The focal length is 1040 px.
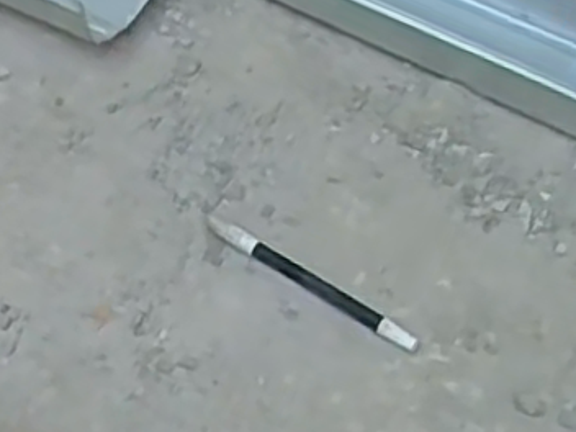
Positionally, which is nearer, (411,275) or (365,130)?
(411,275)

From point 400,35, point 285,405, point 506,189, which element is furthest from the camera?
point 400,35

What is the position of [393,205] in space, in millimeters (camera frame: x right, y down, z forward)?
(63, -6, 614)

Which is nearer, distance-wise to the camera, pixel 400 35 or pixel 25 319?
pixel 25 319

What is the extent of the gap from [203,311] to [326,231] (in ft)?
0.280

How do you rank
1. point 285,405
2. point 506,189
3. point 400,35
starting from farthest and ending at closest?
point 400,35 → point 506,189 → point 285,405

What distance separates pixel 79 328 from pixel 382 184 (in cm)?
19.5

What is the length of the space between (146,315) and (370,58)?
228 mm

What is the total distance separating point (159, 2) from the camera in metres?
0.721

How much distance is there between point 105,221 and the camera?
0.627m

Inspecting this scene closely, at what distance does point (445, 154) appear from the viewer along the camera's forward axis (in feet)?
2.067

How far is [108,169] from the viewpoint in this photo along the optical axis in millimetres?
649

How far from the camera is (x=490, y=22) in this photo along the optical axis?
0.709 m

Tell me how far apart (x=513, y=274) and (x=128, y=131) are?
258 millimetres

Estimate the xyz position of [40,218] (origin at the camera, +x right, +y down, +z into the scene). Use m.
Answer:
(-0.148, 0.002, 0.632)

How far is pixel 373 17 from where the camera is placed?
690 millimetres

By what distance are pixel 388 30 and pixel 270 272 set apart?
0.196 metres

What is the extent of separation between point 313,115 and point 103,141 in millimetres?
133

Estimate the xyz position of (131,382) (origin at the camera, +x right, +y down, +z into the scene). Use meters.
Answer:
(-0.085, 0.090, 0.568)

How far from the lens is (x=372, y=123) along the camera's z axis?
2.132 feet

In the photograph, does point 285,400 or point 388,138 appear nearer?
point 285,400

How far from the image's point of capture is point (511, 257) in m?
0.590

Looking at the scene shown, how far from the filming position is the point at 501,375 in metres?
0.549
